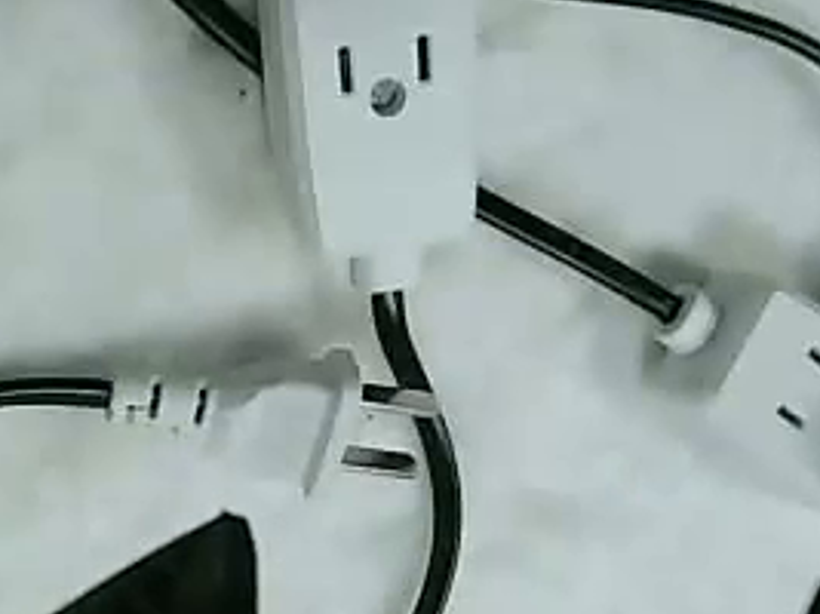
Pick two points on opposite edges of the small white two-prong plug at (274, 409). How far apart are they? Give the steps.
Actual span ≈ 1.9 cm
Edges: (268, 368), (285, 483)
Span in the image = √((285 - 268)² + (483 - 368)²) = 116 px
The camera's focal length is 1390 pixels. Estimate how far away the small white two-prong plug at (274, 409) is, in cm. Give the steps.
Distance from the camera = focal length · actual span / span in the image = 1390 · 1.9 / 116 = 22.8 cm
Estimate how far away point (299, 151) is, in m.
0.208
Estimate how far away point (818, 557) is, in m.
0.285
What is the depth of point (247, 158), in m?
0.223
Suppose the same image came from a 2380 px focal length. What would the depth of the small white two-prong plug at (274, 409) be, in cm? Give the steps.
Distance from the camera = focal length · actual span / span in the image = 2380 · 1.9 / 116 = 39.0 cm
